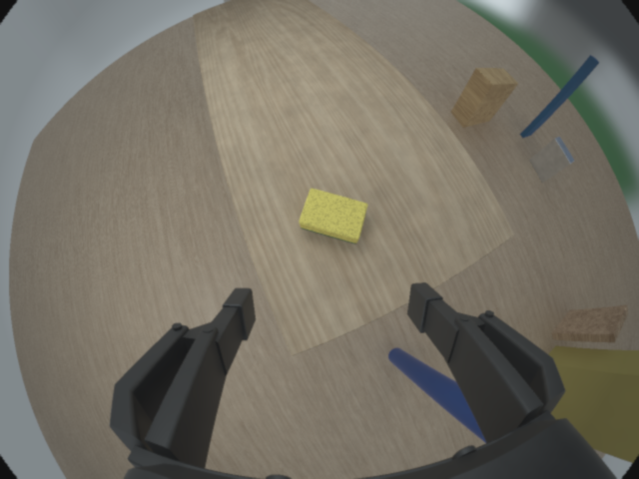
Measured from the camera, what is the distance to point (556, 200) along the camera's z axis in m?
1.351

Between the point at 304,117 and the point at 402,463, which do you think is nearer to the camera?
the point at 304,117

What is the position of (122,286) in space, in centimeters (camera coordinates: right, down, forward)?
(-138.7, 33.3, 126.2)

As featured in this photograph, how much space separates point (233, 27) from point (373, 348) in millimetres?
1663

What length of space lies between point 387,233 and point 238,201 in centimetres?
29.9

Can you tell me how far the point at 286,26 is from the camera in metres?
0.640

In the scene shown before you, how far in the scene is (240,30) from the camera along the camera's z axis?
2.136 ft

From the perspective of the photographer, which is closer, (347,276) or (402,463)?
(347,276)

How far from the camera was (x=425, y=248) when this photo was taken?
42.4cm

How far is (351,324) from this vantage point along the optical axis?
39.5cm

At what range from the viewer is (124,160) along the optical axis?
1.533 metres

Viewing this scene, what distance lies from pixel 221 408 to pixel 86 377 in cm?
138.4

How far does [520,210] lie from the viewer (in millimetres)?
1333

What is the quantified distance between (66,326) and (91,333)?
0.472m

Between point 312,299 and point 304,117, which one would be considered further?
point 304,117

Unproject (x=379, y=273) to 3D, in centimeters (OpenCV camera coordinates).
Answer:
(10.8, 6.1, 41.6)

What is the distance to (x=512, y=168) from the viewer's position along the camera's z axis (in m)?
1.421
